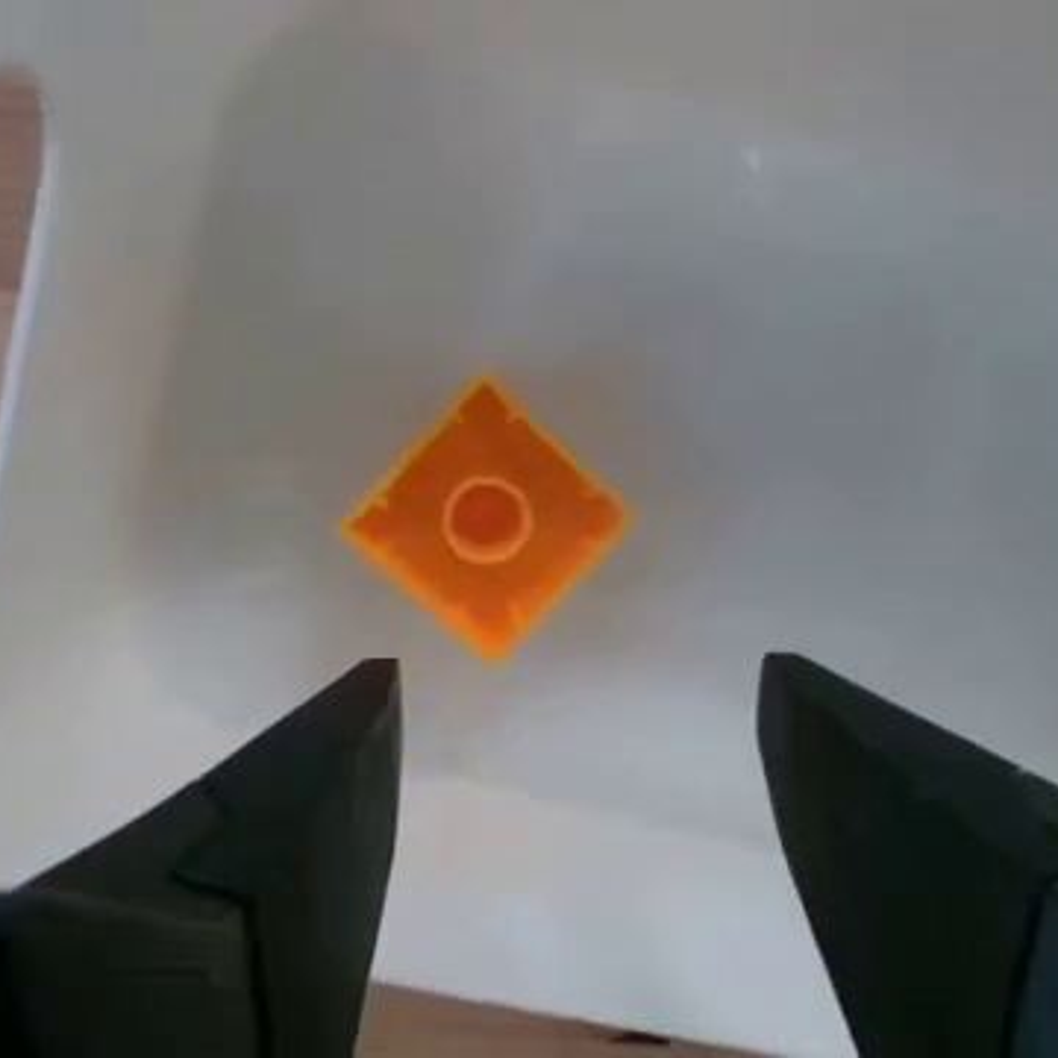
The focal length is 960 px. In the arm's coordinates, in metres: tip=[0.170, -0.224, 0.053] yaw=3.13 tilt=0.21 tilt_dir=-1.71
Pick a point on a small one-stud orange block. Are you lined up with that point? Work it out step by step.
Small one-stud orange block: pixel (483, 527)
Where the gripper would land: (559, 606)
Gap right in the picture: about -0.012 m
Gap up in the picture: about 0.013 m
Picture right, in the arm's axes = (cos(yaw), sin(yaw)) = (cos(3.13), sin(3.13)) = (-1.000, 0.012)
Picture up, in the arm's axes = (-sin(yaw), cos(yaw)) = (-0.012, -1.000)
Move = gap right * picture right + gap up * picture up = -0.012 * (-1.000, 0.012) + 0.013 * (-0.012, -1.000) = (0.012, -0.013) m
New position = tip + move = (0.170, -0.224) + (0.012, -0.013) = (0.182, -0.237) m
Distance to move = sqrt(0.012^2 + (-0.013)^2) = 0.018 m
Lined up (within 0.02 m)? 0.018 < 0.02, so yes
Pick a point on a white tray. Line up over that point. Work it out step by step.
White tray: pixel (953, 351)
Where the gripper would land: (559, 606)
Gap right in the picture: about 0.073 m
Gap up in the picture: about 0.041 m
Picture right, in the arm's axes = (cos(yaw), sin(yaw)) = (cos(3.13), sin(3.13)) = (-1.000, 0.012)
Picture up, in the arm's axes = (-sin(yaw), cos(yaw)) = (-0.012, -1.000)
Move = gap right * picture right + gap up * picture up = 0.073 * (-1.000, 0.012) + 0.041 * (-0.012, -1.000) = (-0.073, -0.040) m
New position = tip + move = (0.170, -0.224) + (-0.073, -0.040) = (0.097, -0.264) m
Distance to move = sqrt((-0.073)^2 + (-0.040)^2) = 0.083 m
Lined up to begin with (within 0.02 m)? 0.083 >= 0.02, so no
